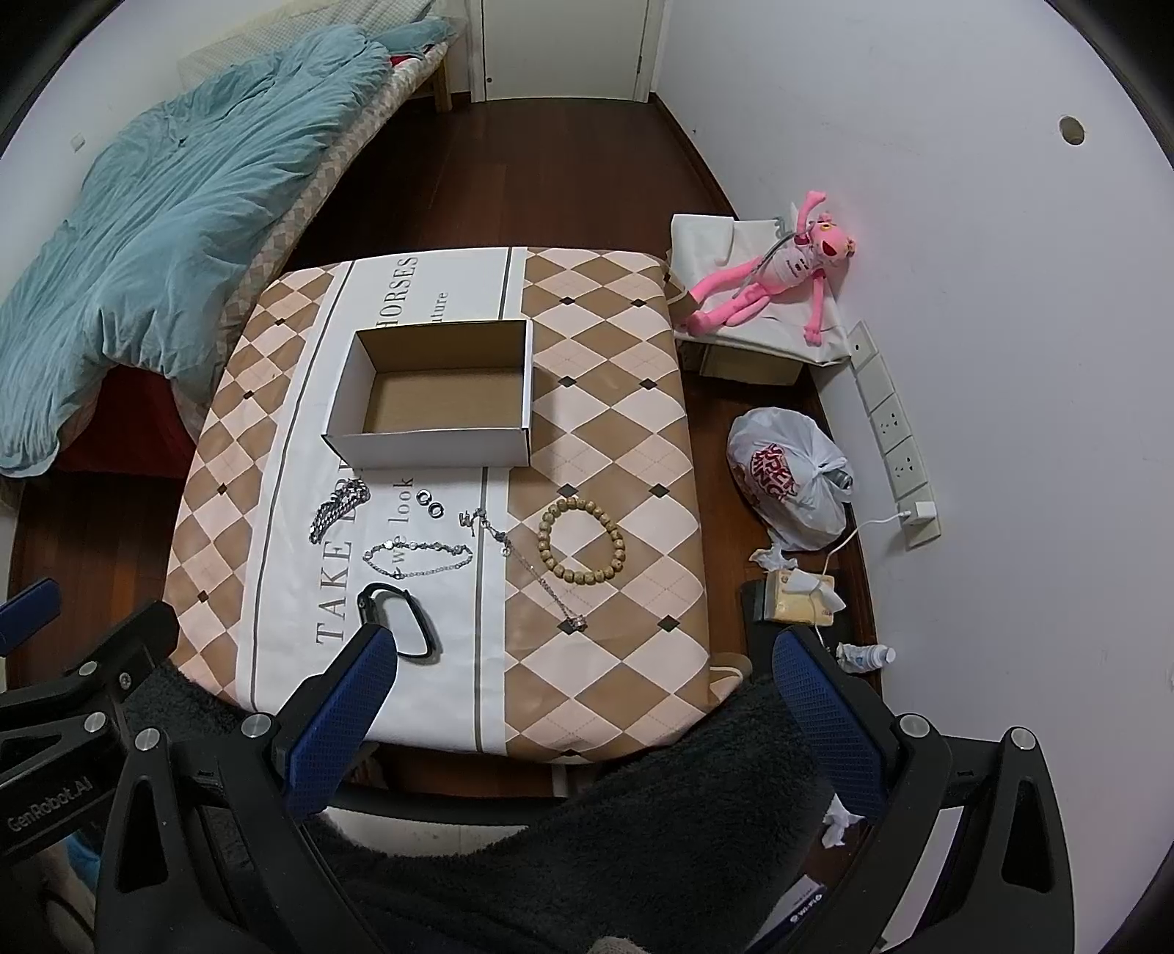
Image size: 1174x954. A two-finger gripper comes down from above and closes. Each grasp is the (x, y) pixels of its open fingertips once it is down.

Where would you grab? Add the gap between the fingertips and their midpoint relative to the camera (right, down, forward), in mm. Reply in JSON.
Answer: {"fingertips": [[415, 475], [420, 424]], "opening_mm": 50, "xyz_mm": [-142, -43, 373]}

